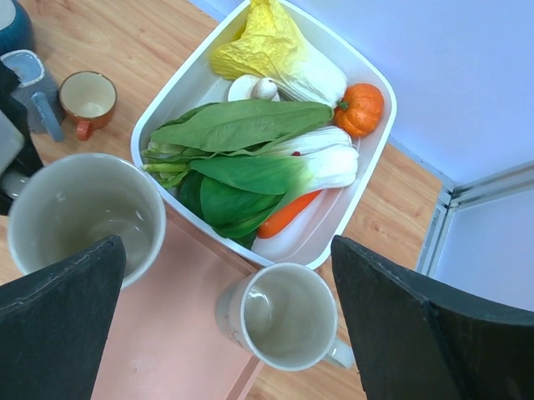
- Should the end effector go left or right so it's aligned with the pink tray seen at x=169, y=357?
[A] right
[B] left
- [B] left
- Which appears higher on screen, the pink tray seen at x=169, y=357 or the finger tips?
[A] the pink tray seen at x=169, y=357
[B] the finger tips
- [B] the finger tips
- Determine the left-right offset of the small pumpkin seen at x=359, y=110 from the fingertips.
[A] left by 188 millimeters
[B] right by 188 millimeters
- [B] right by 188 millimeters
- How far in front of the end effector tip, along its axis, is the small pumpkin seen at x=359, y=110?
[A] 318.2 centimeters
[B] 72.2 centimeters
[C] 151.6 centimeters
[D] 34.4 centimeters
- [D] 34.4 centimeters
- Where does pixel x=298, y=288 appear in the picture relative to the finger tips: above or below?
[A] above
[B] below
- [B] below
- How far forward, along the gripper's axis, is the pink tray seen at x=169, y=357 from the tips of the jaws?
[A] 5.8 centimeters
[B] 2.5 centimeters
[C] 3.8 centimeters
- [C] 3.8 centimeters
